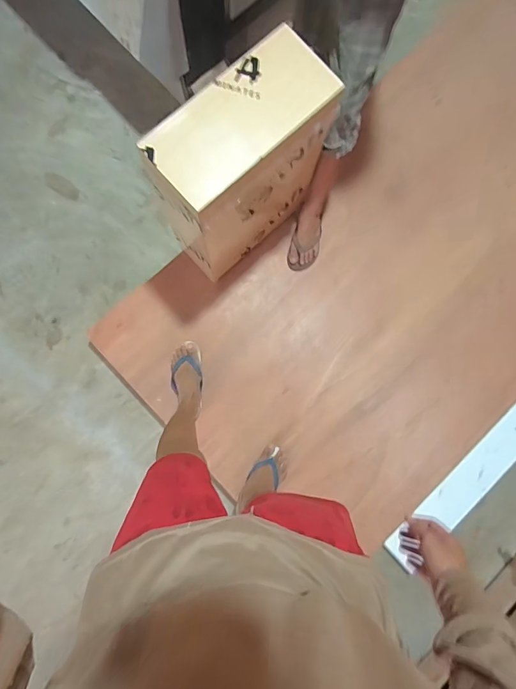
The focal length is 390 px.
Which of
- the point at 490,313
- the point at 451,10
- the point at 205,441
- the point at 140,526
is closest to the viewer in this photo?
the point at 140,526

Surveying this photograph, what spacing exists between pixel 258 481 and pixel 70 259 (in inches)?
42.26

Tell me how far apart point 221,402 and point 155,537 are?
0.85 m

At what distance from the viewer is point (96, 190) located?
1.54m

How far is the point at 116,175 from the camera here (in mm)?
1552

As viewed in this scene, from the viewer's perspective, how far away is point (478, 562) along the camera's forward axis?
4.770ft

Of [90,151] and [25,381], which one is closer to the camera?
[25,381]

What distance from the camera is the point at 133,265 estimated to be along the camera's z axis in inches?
58.55

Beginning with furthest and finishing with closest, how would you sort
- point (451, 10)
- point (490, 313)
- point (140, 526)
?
point (451, 10), point (490, 313), point (140, 526)

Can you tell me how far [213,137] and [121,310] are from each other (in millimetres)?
700

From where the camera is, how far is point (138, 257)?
1.49 m

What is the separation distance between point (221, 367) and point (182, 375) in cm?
15.9

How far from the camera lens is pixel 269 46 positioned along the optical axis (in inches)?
32.92

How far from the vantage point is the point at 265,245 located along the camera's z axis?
1398 mm

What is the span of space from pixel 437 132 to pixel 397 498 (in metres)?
1.41

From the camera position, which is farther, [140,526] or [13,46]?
[13,46]

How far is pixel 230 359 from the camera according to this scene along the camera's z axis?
1375 mm

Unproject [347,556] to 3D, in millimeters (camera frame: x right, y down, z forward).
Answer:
(112, 266, 484)

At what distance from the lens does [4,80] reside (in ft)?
4.78

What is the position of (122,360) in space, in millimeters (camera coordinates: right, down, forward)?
(-461, 53, 1317)

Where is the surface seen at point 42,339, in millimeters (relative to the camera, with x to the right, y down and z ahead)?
(-794, -18, 1420)

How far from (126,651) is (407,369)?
51.33 inches

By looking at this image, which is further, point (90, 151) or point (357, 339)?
point (90, 151)
